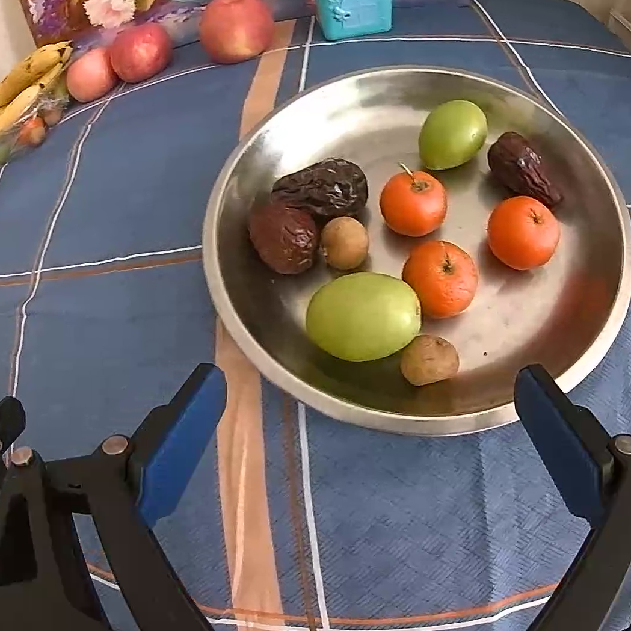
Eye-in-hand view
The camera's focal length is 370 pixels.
In this image, is the green fruit at x=361, y=317 narrower than 0.03 m?
No
Compute the depth of the metal dish at x=557, y=317 in camera coordinates. Give it in m.
0.168
I'd like to know the width of the small tan fruit at x=430, y=360. Give it in m.
0.025
How far is the small tan fruit at x=430, y=360 from the green fruit at x=361, y=317, in m?
0.035
